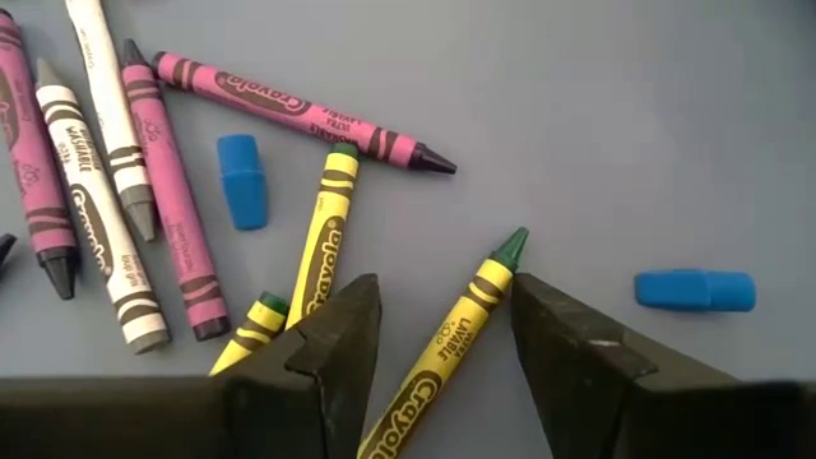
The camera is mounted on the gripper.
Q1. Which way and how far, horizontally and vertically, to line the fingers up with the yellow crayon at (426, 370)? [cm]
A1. 0.6 centimetres to the left, 1.2 centimetres down.

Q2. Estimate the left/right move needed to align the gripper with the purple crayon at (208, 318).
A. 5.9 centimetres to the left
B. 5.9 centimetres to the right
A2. A

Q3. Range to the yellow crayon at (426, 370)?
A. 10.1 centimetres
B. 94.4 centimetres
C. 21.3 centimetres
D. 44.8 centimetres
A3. A

